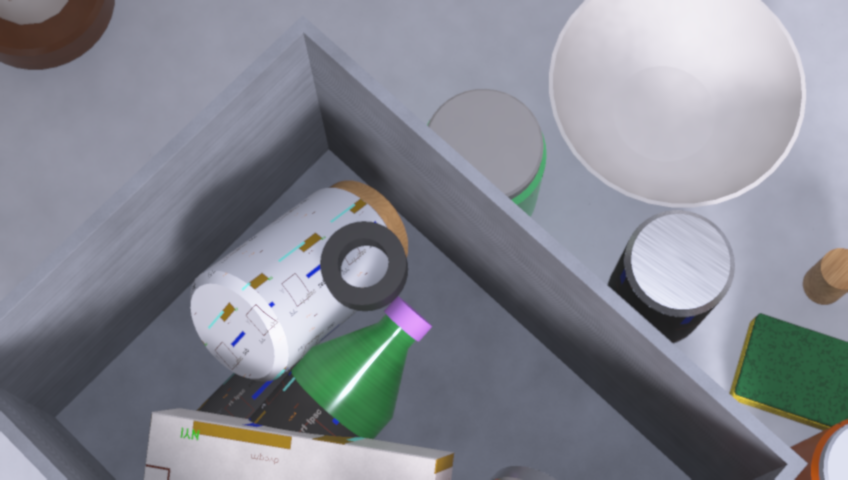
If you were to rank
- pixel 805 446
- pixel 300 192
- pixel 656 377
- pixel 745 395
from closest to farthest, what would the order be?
pixel 656 377, pixel 805 446, pixel 745 395, pixel 300 192

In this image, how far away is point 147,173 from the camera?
0.810 m

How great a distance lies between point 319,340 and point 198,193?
0.126m

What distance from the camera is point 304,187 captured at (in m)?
1.035

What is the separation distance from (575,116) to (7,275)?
1.459ft

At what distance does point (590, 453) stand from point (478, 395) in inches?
3.58

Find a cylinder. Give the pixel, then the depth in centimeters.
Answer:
(828,278), 96.5 centimeters

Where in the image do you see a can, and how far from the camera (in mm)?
(674, 271), 905 mm

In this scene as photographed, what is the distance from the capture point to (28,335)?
0.838 m

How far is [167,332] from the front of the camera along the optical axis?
39.58 inches

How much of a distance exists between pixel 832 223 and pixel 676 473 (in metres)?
0.227

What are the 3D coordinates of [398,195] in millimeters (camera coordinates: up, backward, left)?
(32, -984, 18)

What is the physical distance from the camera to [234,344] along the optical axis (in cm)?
87.0

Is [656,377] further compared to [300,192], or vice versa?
[300,192]

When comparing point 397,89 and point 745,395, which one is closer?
point 745,395

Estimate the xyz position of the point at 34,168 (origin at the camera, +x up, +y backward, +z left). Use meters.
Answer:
(0.055, -1.044, 0.300)

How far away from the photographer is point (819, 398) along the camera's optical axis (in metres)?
0.965

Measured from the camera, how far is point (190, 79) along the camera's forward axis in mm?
1063

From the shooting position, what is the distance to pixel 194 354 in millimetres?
1001
